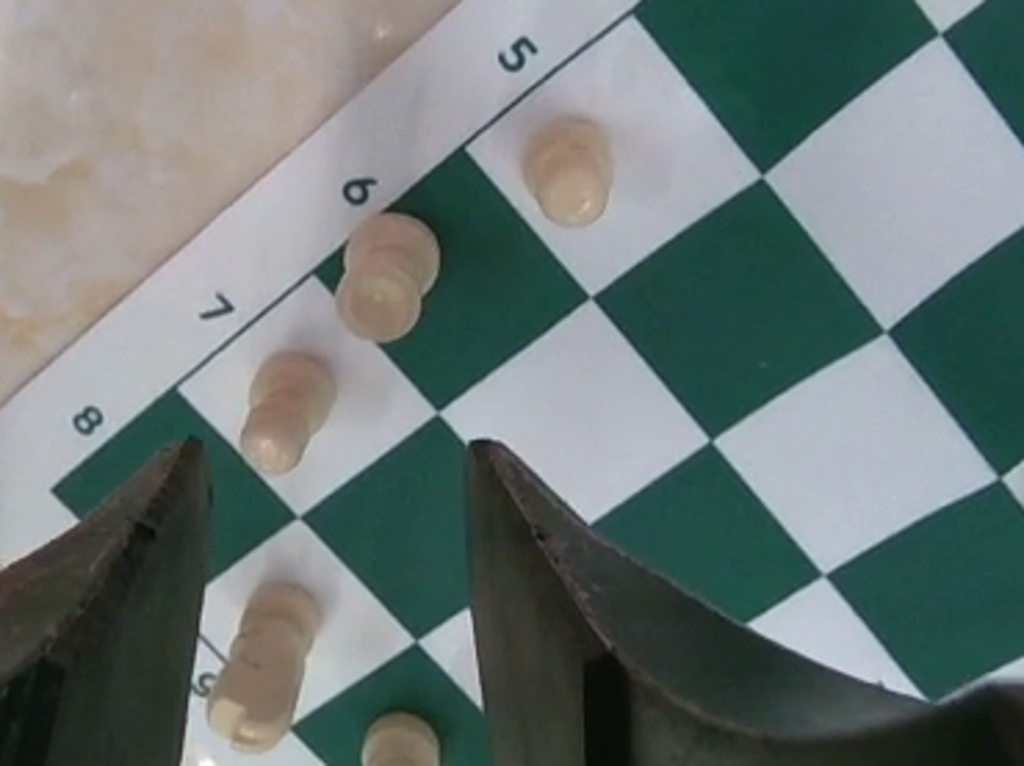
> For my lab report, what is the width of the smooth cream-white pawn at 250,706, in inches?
0.6 inches
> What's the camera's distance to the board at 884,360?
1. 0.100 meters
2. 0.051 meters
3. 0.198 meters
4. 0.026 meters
3. 0.198 meters
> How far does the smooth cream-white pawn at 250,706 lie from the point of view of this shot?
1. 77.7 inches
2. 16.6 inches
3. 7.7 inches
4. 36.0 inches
3. 7.7 inches
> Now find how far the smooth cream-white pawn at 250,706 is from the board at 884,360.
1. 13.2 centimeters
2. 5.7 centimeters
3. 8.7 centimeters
1. 13.2 centimeters
